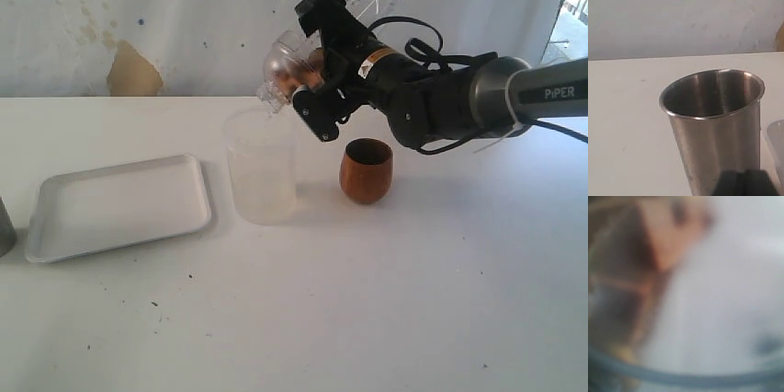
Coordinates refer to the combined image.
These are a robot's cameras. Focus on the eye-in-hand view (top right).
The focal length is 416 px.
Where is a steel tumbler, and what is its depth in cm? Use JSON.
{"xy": [711, 126], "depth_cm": 30.3}
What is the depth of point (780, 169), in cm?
40.8
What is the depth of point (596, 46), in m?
0.745
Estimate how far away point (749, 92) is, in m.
0.352
